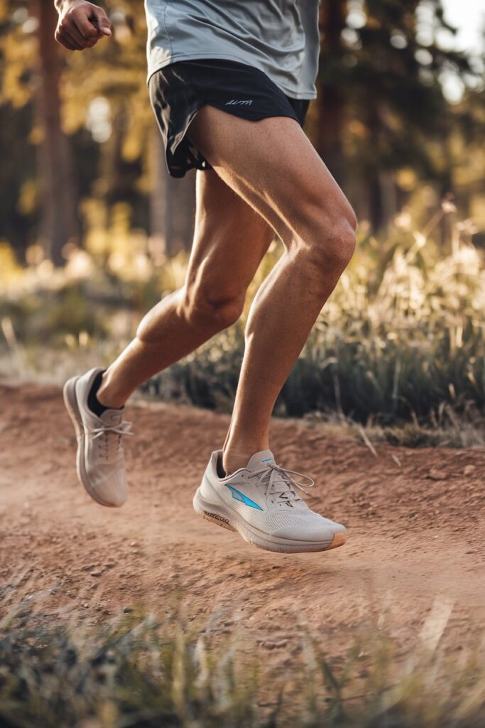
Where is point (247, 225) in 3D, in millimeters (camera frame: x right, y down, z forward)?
(15, -424, 2656)

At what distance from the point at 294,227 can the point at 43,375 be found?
3.58 m

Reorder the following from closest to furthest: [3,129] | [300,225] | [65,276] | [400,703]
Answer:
[400,703] < [300,225] < [65,276] < [3,129]

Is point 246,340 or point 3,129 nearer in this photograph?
point 246,340

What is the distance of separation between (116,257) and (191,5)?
11.3m

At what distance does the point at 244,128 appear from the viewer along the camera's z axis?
7.47 ft

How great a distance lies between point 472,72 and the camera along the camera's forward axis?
1075 cm

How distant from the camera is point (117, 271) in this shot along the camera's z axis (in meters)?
11.1

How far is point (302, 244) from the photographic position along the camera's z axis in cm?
229

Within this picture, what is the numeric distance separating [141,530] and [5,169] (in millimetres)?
25480

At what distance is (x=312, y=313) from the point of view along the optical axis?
2.37m

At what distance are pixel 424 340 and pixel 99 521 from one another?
67.9 inches

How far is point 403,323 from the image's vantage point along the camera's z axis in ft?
13.5

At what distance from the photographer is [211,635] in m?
2.08

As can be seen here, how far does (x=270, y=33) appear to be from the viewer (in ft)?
8.13

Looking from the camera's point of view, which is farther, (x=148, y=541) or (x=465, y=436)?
(x=465, y=436)

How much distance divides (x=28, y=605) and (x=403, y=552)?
41.5 inches

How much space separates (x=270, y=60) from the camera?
8.07ft

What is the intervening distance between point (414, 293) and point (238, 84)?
2.12 meters

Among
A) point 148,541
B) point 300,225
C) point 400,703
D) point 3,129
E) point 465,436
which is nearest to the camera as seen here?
point 400,703

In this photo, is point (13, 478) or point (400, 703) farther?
point (13, 478)

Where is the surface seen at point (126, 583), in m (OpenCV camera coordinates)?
(-0.34, 0.64, 2.51)

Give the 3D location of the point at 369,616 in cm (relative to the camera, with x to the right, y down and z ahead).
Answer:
(30, 59, 204)
